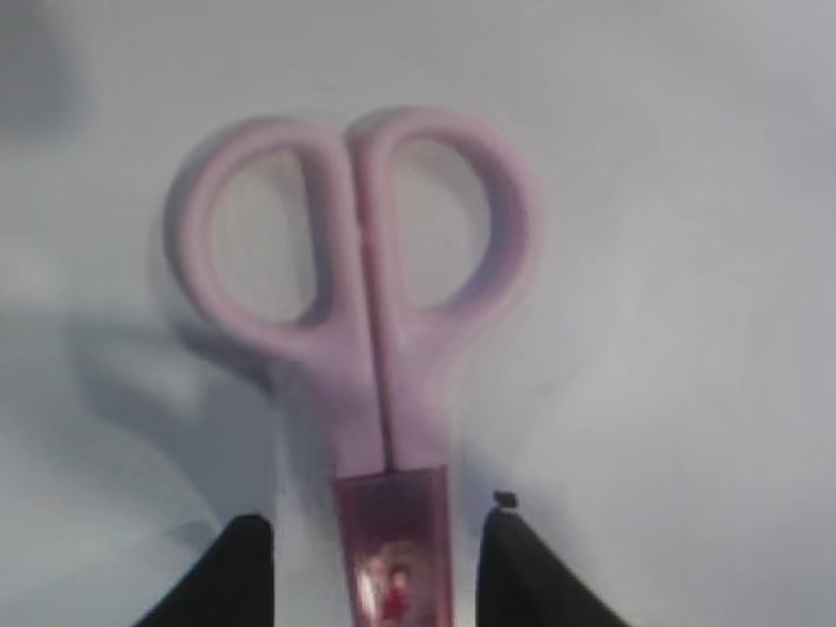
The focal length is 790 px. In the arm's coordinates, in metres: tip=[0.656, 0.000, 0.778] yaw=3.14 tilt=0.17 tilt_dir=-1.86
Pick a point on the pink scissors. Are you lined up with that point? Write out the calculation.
Pink scissors: pixel (363, 323)
Spot straight below the gripper: (377, 560)
Error right in the image ≈ -0.003 m
Error up in the image ≈ 0.037 m
Image right, in the arm's axes = (cos(yaw), sin(yaw)) = (cos(3.14), sin(3.14)) = (-1.000, 0.002)
Image up, in the arm's axes = (-sin(yaw), cos(yaw)) = (-0.002, -1.000)
Move = error right × image right + error up × image up = -0.003 × (-1.000, 0.002) + 0.037 × (-0.002, -1.000) = (0.003, -0.037) m
Goal = tip + move = (0.656, 0.000) + (0.003, -0.037) = (0.659, -0.037) m
Length of the move = √(0.003² + (-0.037)²) = 0.037 m
Lined up (within 0.02 m)? 0.037 ≥ 0.02, so no
